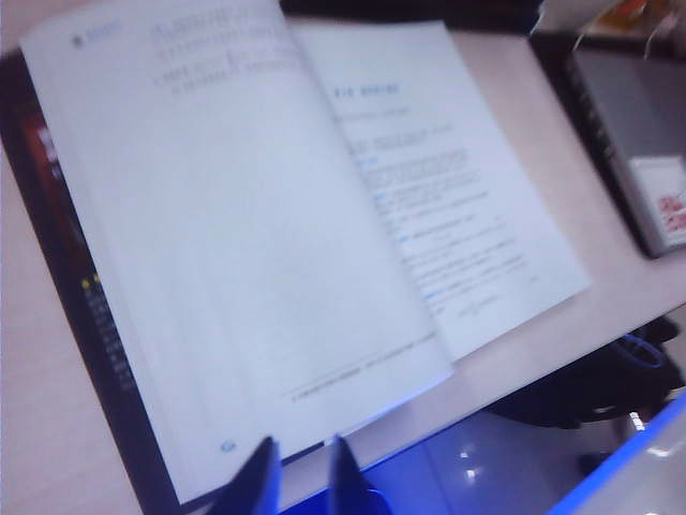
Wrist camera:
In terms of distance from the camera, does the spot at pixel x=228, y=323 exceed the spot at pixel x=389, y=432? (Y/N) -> N
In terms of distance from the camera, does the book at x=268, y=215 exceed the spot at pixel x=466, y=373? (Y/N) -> N
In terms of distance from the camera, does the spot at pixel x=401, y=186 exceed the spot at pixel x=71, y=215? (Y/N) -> Y
